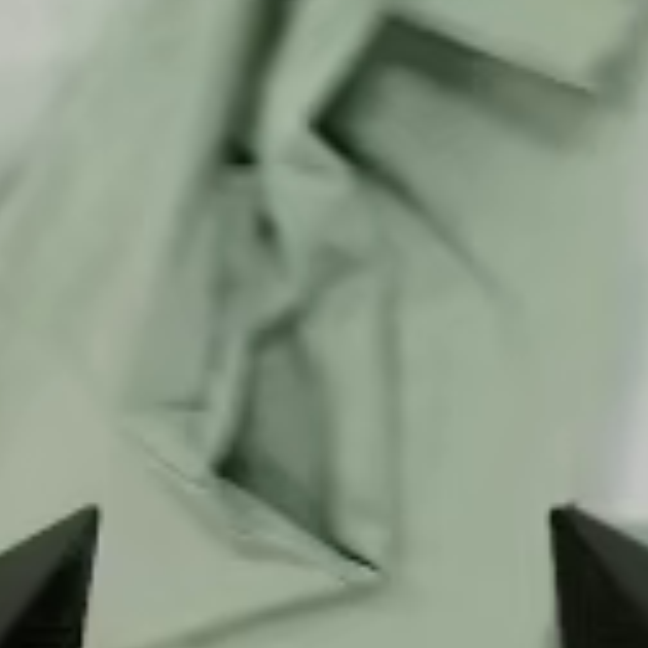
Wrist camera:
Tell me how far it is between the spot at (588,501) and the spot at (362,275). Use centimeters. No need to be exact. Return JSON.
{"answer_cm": 10}

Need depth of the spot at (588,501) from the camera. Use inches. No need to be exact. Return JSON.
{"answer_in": 14}

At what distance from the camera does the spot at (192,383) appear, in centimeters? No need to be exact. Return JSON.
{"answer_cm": 39}

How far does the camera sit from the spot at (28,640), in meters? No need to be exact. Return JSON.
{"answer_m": 0.16}

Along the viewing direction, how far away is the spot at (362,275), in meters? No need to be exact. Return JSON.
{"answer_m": 0.36}

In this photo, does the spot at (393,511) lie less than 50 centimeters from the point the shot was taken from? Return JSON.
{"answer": true}

